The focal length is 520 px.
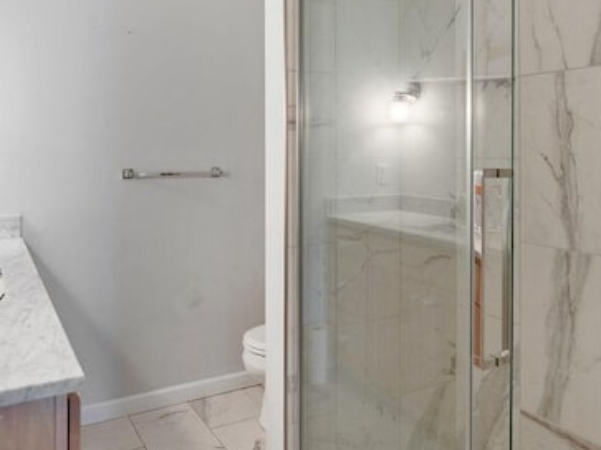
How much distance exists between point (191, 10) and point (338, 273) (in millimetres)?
1586

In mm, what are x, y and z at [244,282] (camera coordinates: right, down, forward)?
(-311, 302, 2832)

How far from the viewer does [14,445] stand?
958mm

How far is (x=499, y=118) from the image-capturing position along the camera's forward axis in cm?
120

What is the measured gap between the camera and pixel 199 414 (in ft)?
8.45

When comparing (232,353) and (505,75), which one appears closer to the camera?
(505,75)

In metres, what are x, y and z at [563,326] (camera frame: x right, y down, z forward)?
(0.85, 0.32, 1.82)

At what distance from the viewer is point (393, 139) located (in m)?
1.51

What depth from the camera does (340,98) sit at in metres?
1.68

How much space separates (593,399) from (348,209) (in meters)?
0.94

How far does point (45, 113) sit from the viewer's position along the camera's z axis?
222cm

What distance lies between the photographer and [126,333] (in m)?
2.52

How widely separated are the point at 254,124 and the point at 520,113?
4.46 ft

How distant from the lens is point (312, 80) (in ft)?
5.76

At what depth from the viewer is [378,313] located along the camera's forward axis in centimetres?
170

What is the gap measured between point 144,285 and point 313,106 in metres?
1.33

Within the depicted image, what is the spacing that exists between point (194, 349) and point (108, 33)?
163 centimetres

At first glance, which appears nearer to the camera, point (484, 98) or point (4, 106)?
point (484, 98)

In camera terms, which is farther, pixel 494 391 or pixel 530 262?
pixel 530 262

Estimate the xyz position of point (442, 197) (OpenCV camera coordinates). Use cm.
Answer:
(36, -7, 137)

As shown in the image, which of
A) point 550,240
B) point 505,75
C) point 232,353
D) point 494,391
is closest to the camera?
point 505,75

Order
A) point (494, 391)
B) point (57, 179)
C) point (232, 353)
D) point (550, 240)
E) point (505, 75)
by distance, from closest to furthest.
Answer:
point (505, 75)
point (494, 391)
point (550, 240)
point (57, 179)
point (232, 353)

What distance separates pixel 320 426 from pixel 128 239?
1257 millimetres
